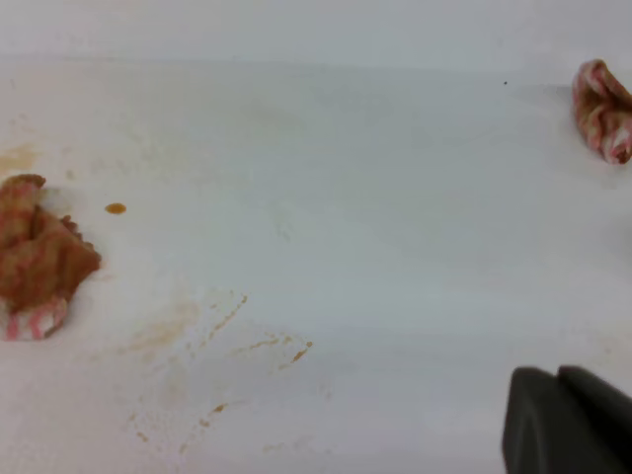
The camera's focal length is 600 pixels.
can see the wad: True
